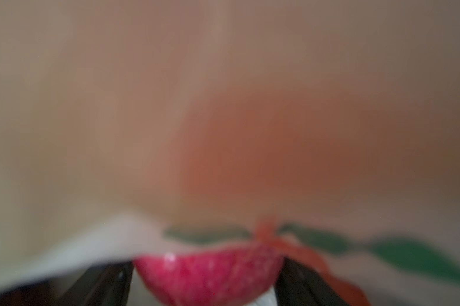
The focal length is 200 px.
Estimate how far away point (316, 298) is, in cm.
5.9
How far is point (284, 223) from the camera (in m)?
0.106
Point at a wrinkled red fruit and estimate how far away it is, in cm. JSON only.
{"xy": [212, 281], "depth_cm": 6.4}
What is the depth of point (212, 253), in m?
0.065
